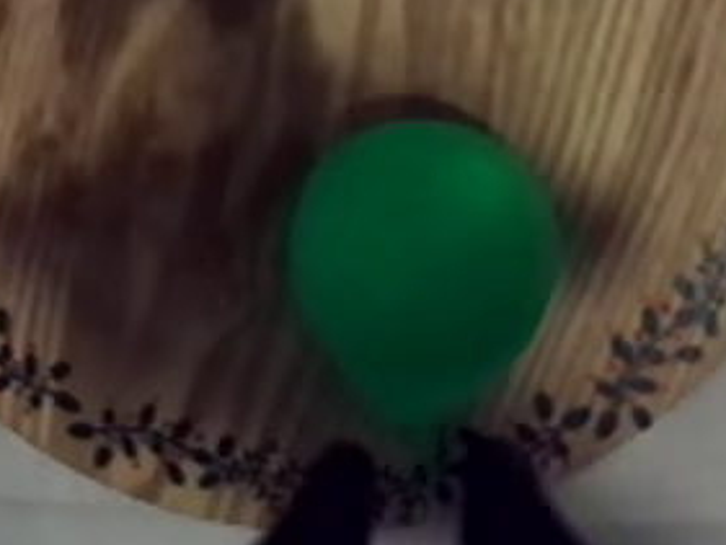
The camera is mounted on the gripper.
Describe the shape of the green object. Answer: Rounded, tapering at one end
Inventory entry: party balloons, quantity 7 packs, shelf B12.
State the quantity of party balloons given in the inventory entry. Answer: The inventory entry lists 7 packs of party balloons.
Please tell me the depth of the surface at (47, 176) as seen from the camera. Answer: 27.2 centimetres
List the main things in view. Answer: Green balloon, round wooden board, dark gripper fingers
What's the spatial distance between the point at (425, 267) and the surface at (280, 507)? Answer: 9.7 centimetres
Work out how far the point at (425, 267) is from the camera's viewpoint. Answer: 22.5 centimetres
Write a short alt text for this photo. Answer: A green balloon rests on a round wooden surface with a leafy border, in front of two dark gripper fingers.
